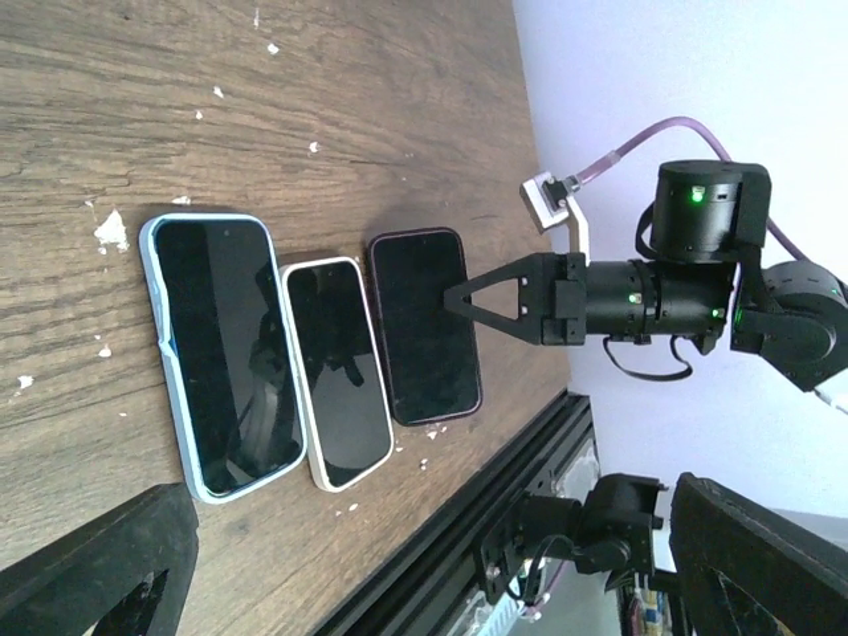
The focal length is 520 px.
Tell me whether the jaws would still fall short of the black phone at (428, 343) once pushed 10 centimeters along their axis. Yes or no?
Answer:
yes
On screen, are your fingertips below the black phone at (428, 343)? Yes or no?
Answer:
Yes.
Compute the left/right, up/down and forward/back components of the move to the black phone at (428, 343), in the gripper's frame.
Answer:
It's 0.2 centimeters left, 12.3 centimeters down and 30.6 centimeters forward in the gripper's frame.
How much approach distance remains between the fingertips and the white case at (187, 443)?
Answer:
13.7 centimeters more.
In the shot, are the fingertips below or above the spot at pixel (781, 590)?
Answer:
In the shot, the fingertips are above the spot at pixel (781, 590).
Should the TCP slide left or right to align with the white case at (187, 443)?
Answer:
For the white case at (187, 443), it's left.
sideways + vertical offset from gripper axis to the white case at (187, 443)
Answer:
In the gripper's own frame, pointing the fingers straight at the white case at (187, 443) calls for a shift of 12.1 centimeters left and 9.1 centimeters down.
